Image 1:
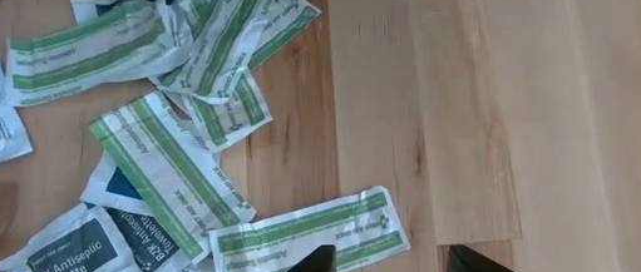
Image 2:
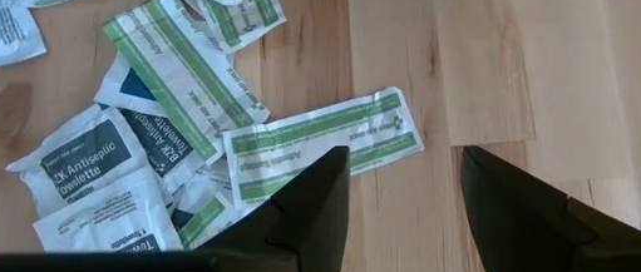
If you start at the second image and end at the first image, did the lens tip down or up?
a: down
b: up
b
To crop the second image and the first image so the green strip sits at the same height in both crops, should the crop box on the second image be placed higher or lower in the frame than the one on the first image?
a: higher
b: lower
a
